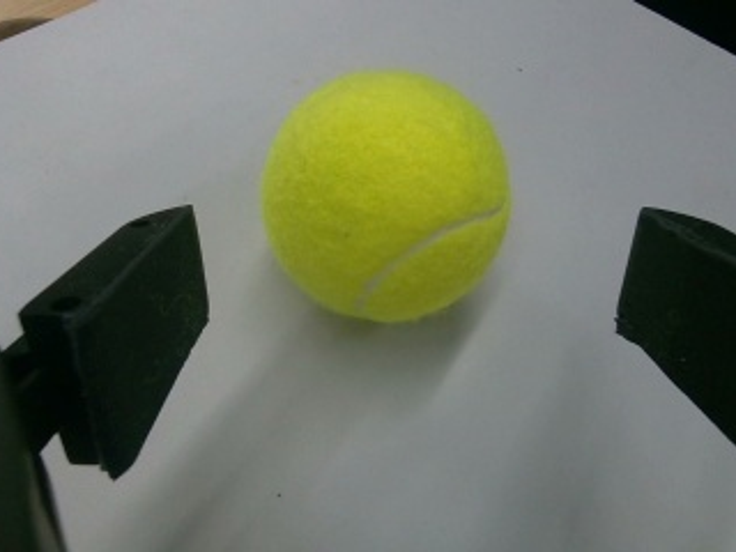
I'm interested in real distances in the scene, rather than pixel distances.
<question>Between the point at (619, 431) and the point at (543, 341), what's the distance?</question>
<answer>approximately 3.4 cm</answer>
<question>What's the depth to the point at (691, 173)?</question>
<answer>approximately 21.4 cm</answer>
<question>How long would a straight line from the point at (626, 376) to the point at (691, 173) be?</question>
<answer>approximately 11.3 cm</answer>
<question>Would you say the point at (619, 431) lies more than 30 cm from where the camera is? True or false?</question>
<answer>false</answer>
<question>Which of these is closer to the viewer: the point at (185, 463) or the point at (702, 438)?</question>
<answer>the point at (185, 463)</answer>
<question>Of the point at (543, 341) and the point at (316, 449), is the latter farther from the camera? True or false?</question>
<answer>false</answer>
